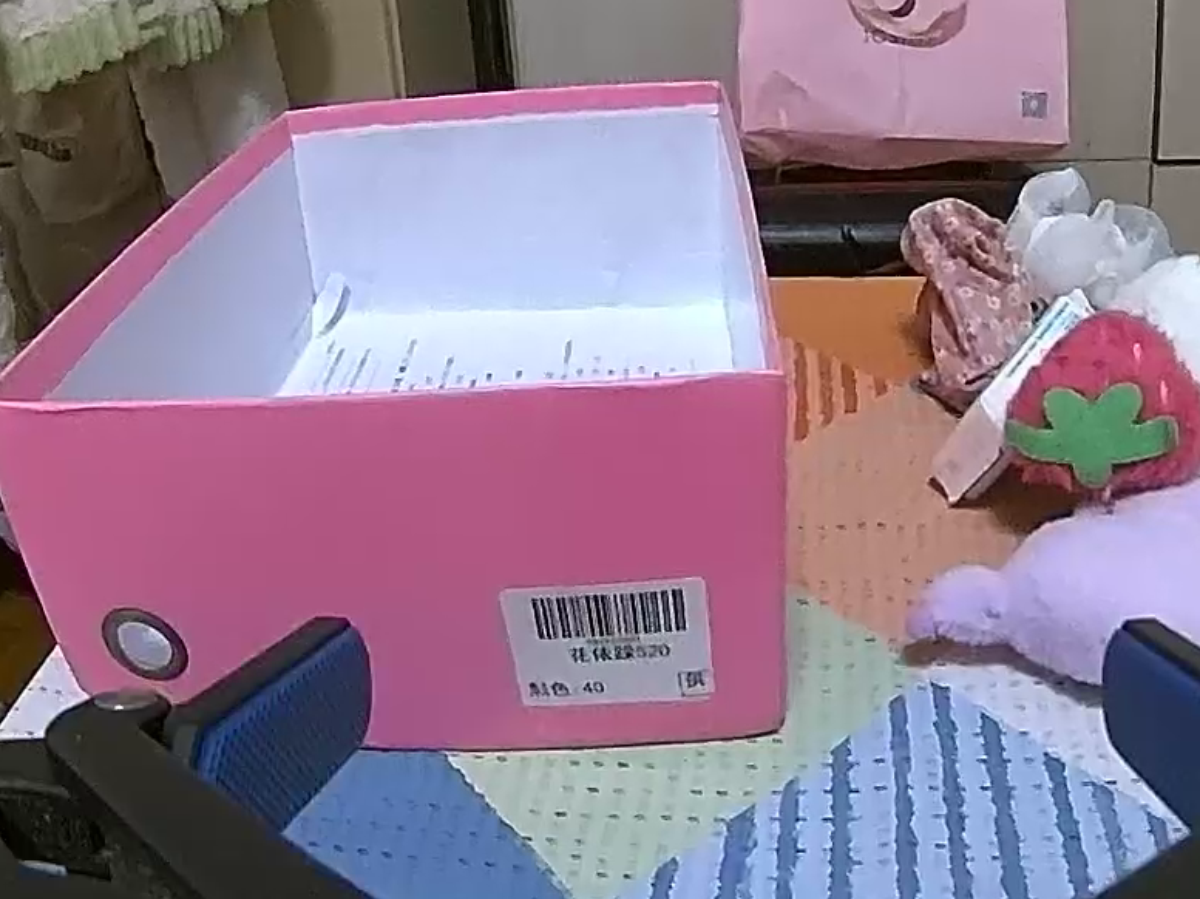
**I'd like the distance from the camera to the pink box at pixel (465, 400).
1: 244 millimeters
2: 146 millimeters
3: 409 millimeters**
1: 244 millimeters

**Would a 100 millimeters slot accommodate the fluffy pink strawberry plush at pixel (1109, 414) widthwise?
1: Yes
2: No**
1: Yes

